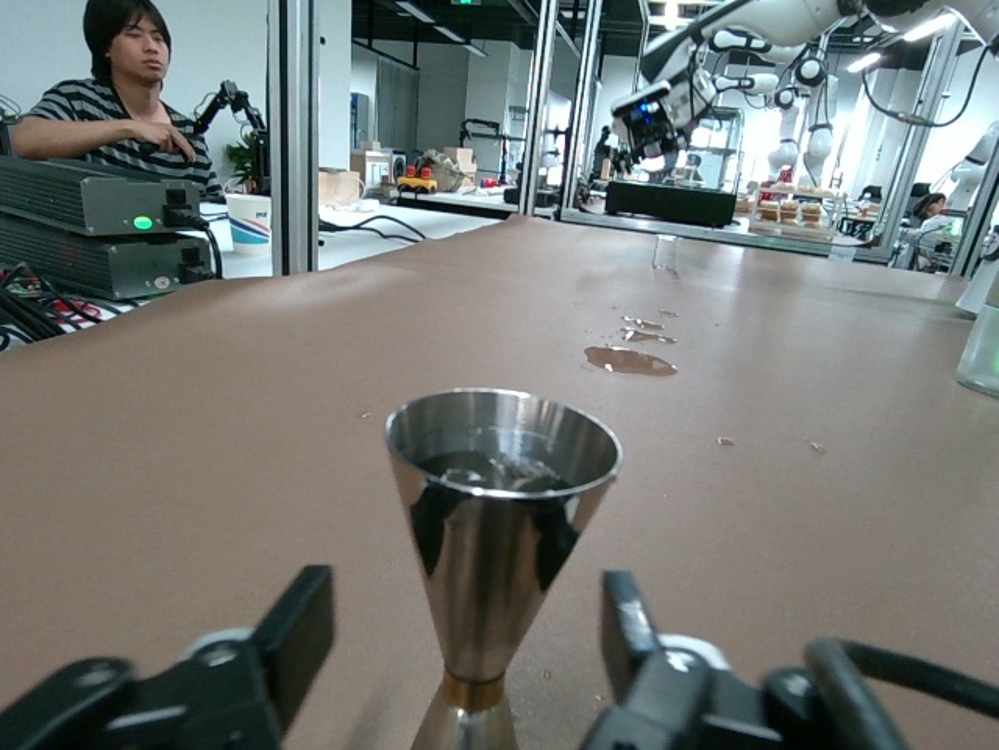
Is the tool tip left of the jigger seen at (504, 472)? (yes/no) yes
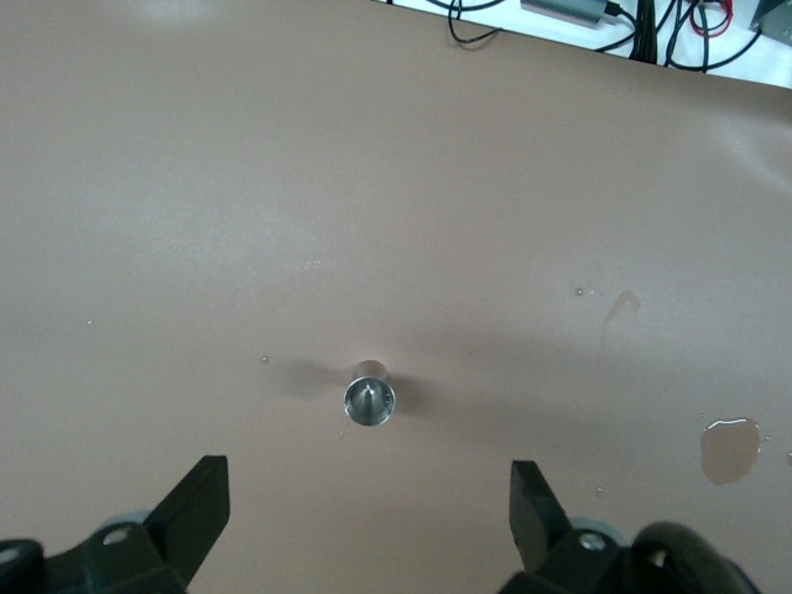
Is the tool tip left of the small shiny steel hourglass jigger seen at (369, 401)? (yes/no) no
